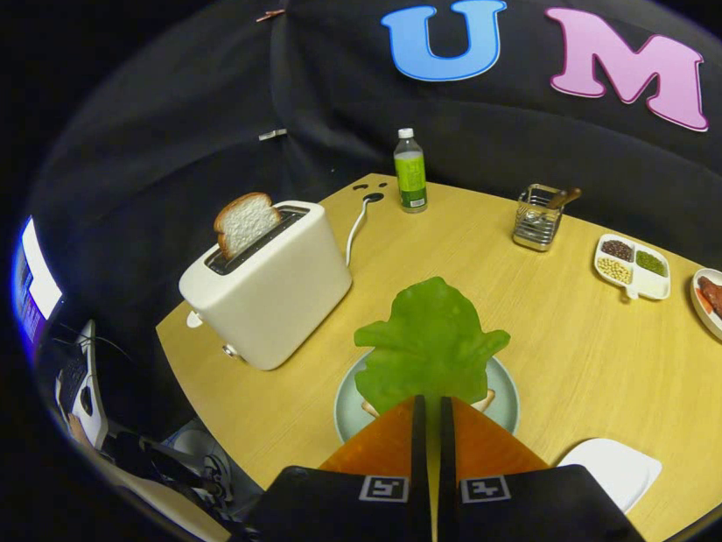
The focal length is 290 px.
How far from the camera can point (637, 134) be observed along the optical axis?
29.6 centimetres

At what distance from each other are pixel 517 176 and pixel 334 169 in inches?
25.65

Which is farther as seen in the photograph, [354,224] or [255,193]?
[354,224]

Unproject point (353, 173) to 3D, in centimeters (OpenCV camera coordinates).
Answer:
(-4.1, -38.5, 95.4)

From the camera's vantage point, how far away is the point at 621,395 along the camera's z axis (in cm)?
19.9

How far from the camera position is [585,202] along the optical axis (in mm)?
485

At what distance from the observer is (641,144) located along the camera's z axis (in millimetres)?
302

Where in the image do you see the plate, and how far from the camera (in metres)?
(502, 400), 0.248 metres

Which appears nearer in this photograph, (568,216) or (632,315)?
(632,315)

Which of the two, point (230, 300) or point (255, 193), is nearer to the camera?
point (230, 300)

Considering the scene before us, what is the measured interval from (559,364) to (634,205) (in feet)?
1.563

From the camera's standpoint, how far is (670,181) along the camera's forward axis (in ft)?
0.954

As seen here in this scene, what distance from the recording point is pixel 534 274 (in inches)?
15.55

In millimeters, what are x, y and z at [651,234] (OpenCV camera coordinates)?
(632, -116, 390)

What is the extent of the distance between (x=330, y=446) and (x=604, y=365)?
13.98 inches

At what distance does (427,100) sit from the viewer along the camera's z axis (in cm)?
58.9

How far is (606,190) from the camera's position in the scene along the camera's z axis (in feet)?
1.400

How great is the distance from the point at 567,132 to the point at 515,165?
16.1cm
